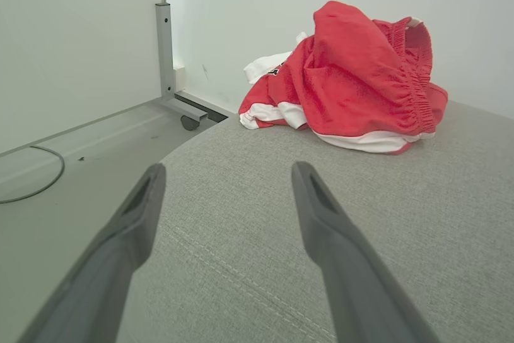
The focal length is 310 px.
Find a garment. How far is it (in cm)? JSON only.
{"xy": [349, 89], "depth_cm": 35.0}
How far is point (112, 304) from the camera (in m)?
0.069
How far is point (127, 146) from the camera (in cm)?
103.3
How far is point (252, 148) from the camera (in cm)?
35.4
